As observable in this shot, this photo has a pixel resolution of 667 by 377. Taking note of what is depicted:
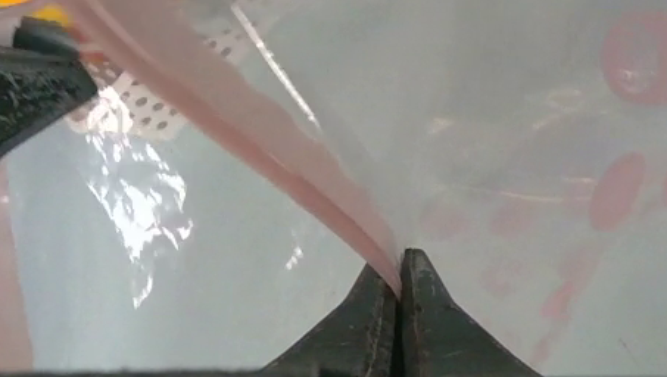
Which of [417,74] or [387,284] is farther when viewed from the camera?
[417,74]

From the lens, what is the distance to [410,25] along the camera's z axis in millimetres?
403

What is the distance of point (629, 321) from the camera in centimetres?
30.8

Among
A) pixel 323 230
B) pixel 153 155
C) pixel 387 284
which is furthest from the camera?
pixel 153 155

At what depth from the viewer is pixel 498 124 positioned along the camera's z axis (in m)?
0.36

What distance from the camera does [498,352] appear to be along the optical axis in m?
0.09

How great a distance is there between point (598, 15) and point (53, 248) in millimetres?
460

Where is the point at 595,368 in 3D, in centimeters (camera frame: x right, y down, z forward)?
(13.5, 9.3, 31.3)

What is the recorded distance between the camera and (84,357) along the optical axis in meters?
0.52

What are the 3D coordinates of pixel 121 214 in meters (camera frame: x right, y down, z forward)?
(-0.165, 0.020, 0.516)

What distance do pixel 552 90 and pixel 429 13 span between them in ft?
0.32

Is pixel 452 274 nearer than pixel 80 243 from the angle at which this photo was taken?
Yes

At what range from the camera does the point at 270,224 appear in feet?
1.44

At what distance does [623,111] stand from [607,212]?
56 mm

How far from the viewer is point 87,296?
0.52m

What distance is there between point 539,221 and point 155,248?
29.0cm

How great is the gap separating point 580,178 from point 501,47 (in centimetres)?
9.3

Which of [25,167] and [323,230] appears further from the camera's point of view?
[25,167]

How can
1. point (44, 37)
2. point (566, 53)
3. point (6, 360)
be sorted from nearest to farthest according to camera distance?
point (44, 37)
point (566, 53)
point (6, 360)

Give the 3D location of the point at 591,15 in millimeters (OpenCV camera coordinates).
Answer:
(145, -97, 341)

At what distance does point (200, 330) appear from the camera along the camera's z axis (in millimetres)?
456

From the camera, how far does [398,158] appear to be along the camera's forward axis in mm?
392

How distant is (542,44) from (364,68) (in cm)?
11.7
